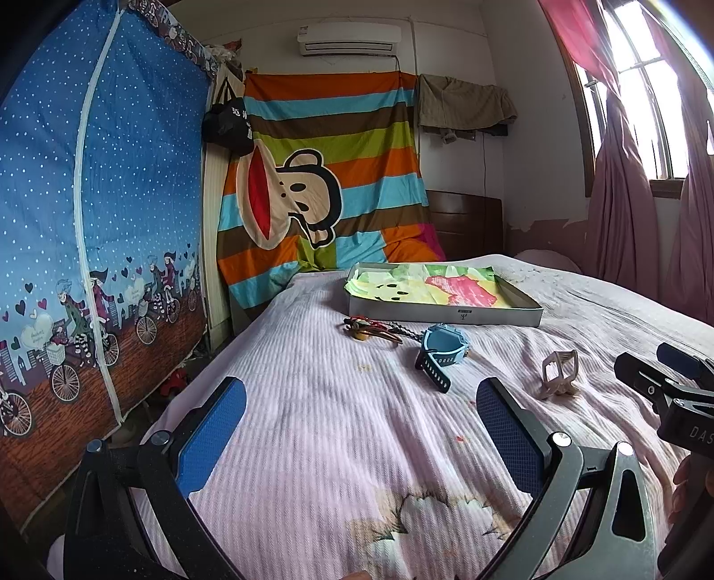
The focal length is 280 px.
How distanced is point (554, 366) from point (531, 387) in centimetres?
6.2

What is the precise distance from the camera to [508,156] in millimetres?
1690

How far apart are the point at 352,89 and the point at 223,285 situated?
5.276ft

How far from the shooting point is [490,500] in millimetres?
120

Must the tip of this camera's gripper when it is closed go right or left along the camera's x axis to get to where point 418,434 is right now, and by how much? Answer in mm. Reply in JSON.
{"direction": "right", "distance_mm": 45}

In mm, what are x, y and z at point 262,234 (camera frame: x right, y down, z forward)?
(-512, -355, 1364)

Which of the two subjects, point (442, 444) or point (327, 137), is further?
point (327, 137)

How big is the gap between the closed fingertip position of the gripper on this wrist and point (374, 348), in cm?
18.7

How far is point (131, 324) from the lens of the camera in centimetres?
60.3

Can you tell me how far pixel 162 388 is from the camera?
79.7cm

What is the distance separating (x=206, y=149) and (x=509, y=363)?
1.493m

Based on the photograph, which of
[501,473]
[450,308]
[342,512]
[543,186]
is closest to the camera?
[342,512]

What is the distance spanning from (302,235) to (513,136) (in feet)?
5.746

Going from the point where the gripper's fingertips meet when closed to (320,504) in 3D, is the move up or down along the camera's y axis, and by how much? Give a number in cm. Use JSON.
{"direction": "down", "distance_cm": 7.8}

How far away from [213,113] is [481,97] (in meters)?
1.862

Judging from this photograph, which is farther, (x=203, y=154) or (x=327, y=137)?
(x=327, y=137)

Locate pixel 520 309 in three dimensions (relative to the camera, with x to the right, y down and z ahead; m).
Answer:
(0.267, 0.015, 0.396)

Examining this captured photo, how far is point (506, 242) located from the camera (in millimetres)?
1851

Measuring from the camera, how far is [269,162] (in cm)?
143.3

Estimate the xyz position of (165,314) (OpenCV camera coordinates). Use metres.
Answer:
(-0.682, 0.049, 0.794)

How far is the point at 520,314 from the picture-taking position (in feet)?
1.310

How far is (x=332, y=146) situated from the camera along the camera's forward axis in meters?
1.597

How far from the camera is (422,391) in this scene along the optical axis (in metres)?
0.240

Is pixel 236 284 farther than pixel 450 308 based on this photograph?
Yes

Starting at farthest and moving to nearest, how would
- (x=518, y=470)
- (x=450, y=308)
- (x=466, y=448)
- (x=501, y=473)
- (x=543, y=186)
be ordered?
(x=543, y=186)
(x=450, y=308)
(x=466, y=448)
(x=501, y=473)
(x=518, y=470)

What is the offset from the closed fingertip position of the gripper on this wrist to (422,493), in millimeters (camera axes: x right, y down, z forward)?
(39, 83, 3)

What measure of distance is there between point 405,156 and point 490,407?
6.109 feet
